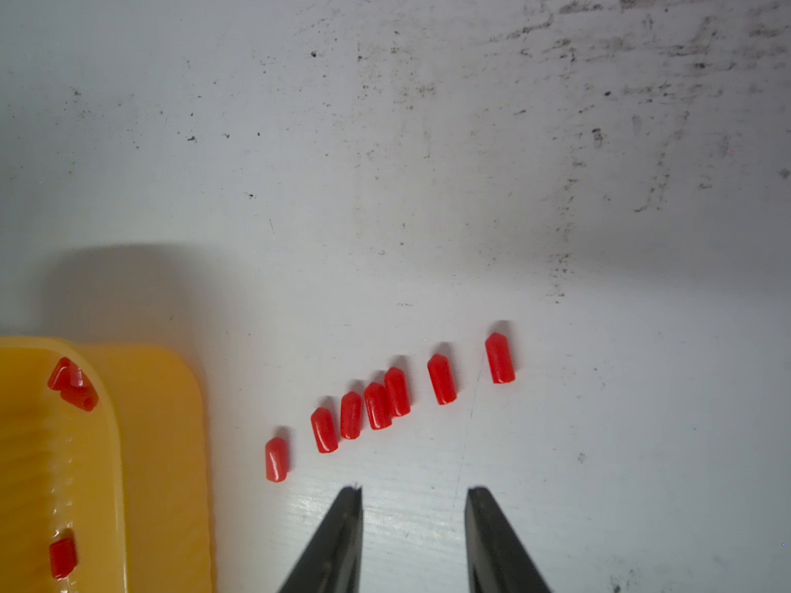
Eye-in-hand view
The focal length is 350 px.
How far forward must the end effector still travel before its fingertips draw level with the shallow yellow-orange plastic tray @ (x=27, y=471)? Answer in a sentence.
Looking down the gripper's axis, the fingertips are behind the shallow yellow-orange plastic tray @ (x=27, y=471) by 110 mm.
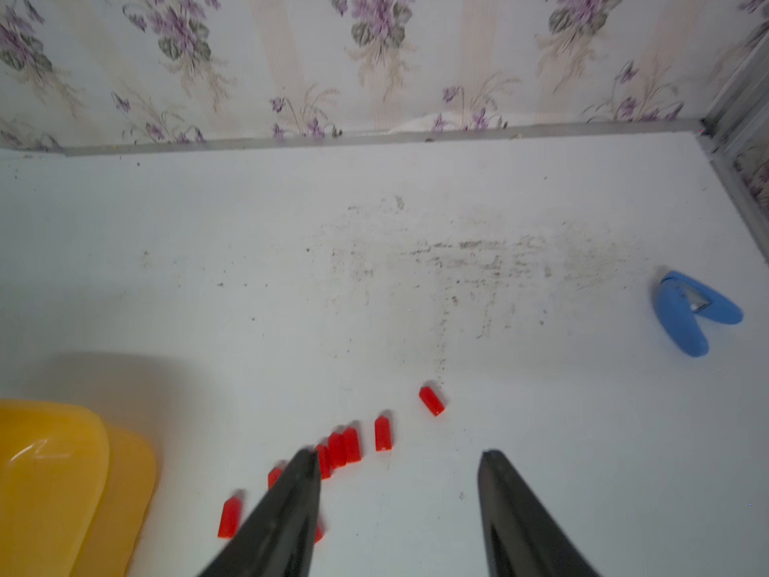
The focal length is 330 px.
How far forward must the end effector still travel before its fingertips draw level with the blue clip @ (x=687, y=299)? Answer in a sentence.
Looking down the gripper's axis, the fingertips are behind the blue clip @ (x=687, y=299) by 186 mm.
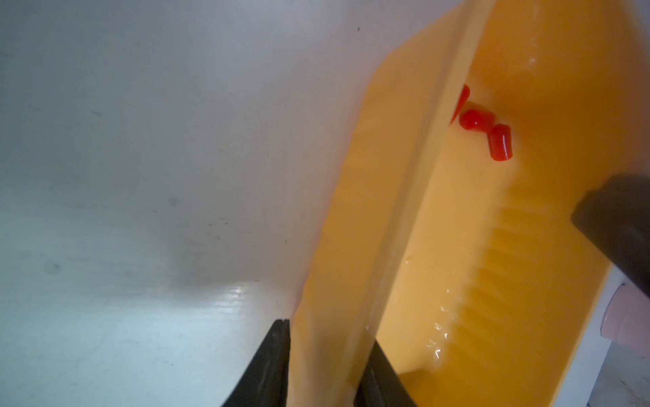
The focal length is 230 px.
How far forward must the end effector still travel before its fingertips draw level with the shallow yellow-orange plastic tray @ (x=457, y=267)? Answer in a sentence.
Looking down the gripper's axis, the fingertips are behind the shallow yellow-orange plastic tray @ (x=457, y=267) by 62 mm.
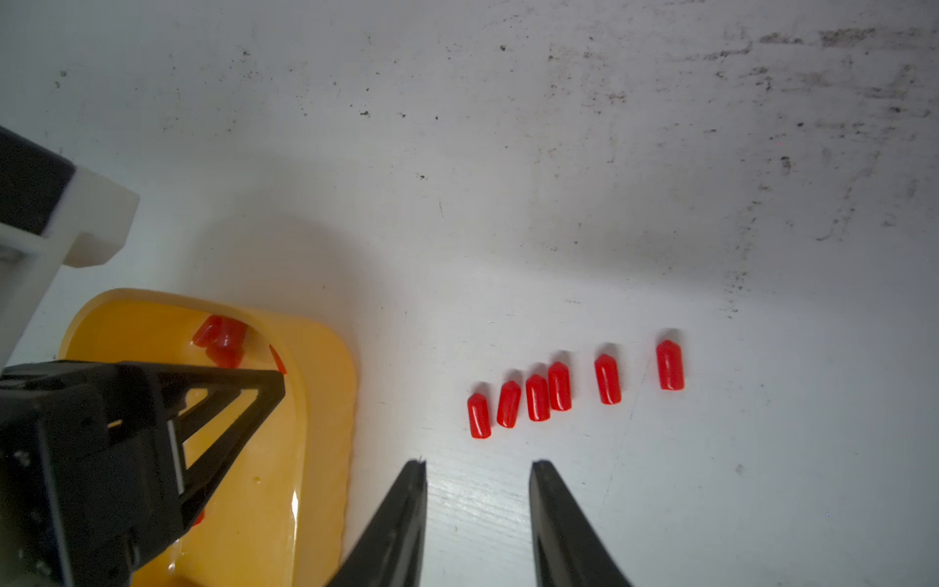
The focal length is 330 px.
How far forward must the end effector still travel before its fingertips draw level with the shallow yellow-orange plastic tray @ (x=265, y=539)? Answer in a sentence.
Looking down the gripper's axis, the fingertips are behind the shallow yellow-orange plastic tray @ (x=265, y=539) by 68 mm.
